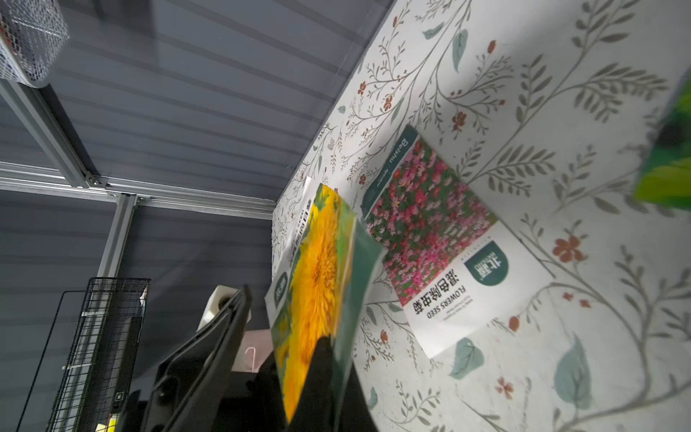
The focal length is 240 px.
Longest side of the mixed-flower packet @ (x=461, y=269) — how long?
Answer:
175 mm
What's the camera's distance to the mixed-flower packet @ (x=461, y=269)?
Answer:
183 mm
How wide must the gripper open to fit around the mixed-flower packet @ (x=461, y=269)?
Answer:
111 mm
